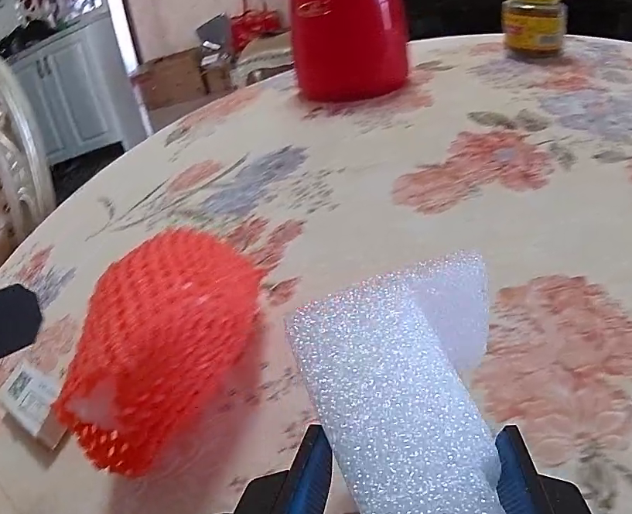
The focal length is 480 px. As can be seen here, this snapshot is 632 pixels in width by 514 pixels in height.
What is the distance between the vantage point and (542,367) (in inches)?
7.50

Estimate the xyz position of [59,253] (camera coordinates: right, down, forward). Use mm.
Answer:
(-232, -11, 385)

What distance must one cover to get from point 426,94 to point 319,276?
0.317 m

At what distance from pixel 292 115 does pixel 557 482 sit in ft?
1.588

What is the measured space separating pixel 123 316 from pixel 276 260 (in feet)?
0.438

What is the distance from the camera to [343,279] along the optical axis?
0.269 meters

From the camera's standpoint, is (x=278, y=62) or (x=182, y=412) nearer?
(x=182, y=412)

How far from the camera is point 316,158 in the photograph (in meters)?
0.408

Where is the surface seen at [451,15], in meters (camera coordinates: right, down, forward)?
(0.550, -1.115, 1.906)

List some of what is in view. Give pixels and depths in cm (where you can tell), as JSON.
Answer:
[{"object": "white foam block", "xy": [401, 416], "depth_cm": 9.8}, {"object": "red thermos", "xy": [347, 14], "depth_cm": 46.6}, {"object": "small printed card", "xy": [34, 401], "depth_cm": 22.0}, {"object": "yellow-lidded jar", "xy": [533, 22], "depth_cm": 53.8}, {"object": "net", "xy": [169, 347]}]

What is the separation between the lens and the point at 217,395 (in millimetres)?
219

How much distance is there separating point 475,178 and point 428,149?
63 millimetres

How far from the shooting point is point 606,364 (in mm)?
182

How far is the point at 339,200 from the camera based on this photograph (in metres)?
0.341

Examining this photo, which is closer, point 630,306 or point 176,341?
point 176,341

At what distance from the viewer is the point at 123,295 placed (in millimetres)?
188

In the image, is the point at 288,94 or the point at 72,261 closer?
the point at 72,261

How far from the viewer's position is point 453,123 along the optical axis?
1.387 ft
